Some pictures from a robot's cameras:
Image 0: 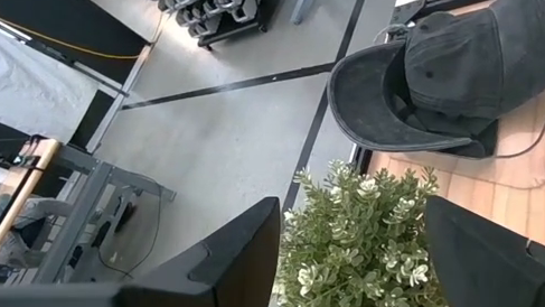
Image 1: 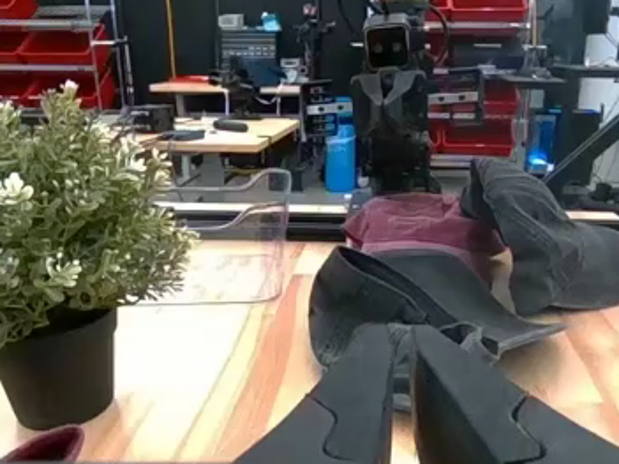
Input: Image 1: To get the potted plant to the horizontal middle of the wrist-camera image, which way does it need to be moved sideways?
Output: right
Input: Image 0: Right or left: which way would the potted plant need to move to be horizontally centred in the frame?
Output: left
